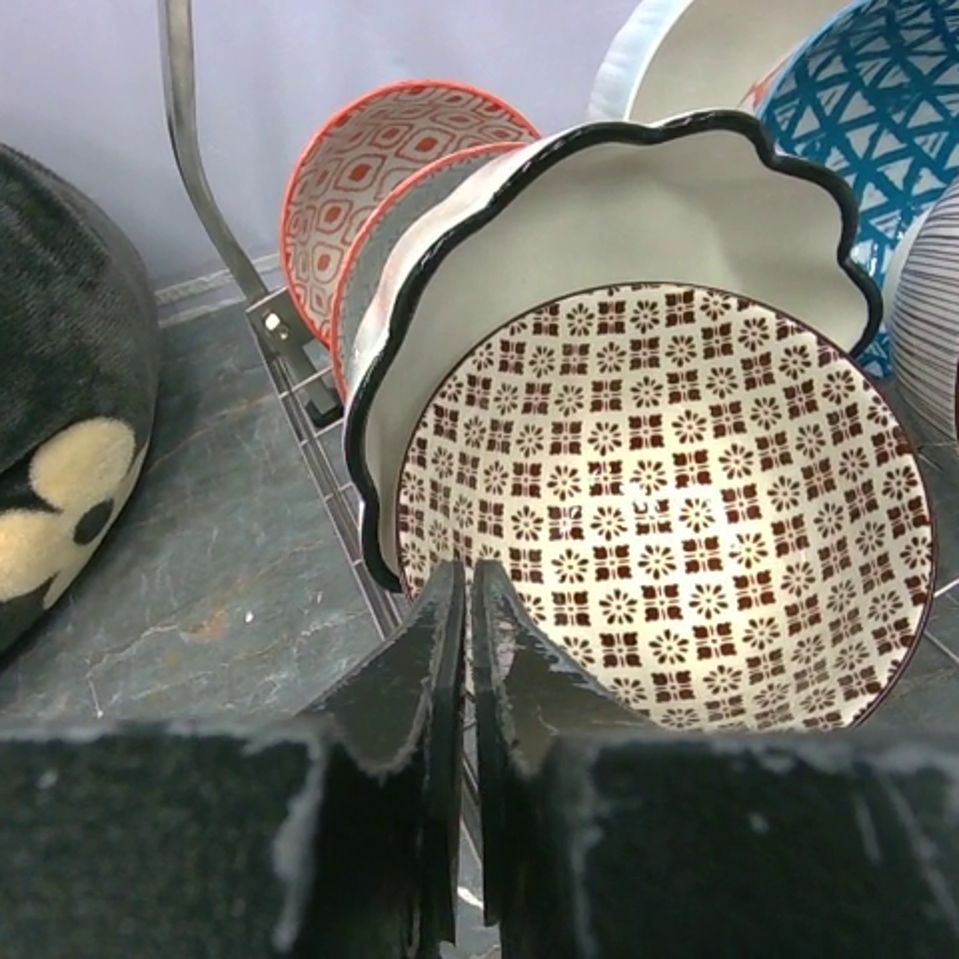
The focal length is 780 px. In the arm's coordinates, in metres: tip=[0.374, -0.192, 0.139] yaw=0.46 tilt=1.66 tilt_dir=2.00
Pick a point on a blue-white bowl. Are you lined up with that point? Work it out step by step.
Blue-white bowl: pixel (894, 98)
Spot straight below the gripper: (598, 819)
Error right in the picture ≈ 0.131 m
Error up in the picture ≈ 0.149 m
Picture right, in the arm's axes = (cos(yaw), sin(yaw)) = (cos(0.46), sin(0.46)) = (0.896, 0.444)
Picture up, in the arm's axes = (-sin(yaw), cos(yaw)) = (-0.444, 0.896)
Move = error right × picture right + error up × picture up = 0.131 × (0.896, 0.444) + 0.149 × (-0.444, 0.896) = (0.051, 0.192) m
Target = tip + move = (0.374, -0.192) + (0.051, 0.192) = (0.425, 0.000) m
Distance to move = √(0.051² + 0.192²) = 0.199 m
Lined up (within 0.02 m)? 0.199 ≥ 0.02, so no
